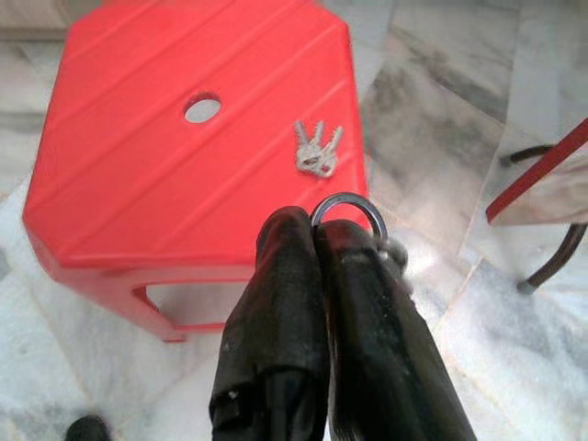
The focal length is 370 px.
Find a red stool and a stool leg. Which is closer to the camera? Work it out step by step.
Red stool: pixel (148, 197), depth ≈ 28.5 cm
Stool leg: pixel (527, 287), depth ≈ 70.0 cm
Depths: 28.5 < 70.0
Closer to the camera: red stool
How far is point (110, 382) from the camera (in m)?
0.644
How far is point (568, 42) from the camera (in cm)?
90.9
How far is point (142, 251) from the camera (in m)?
0.270
